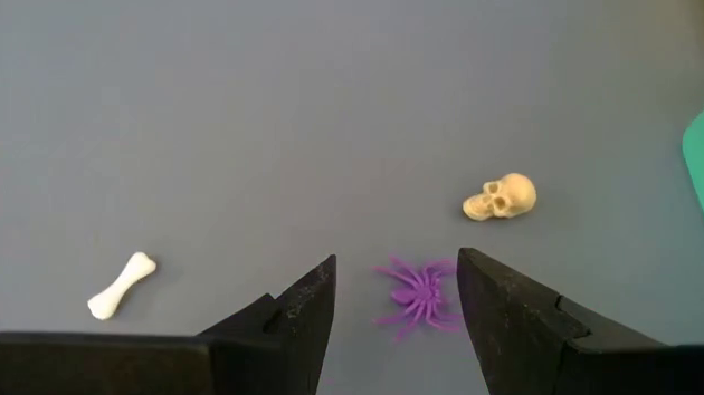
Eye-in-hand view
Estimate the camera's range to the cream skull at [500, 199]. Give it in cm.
Roughly 12.5 cm
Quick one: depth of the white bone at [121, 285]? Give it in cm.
Roughly 12.4 cm
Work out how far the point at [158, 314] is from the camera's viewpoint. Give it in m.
Roughly 0.123 m
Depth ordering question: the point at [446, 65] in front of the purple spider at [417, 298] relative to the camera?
No
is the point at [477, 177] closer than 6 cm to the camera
No
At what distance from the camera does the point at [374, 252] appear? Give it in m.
Roughly 0.127 m
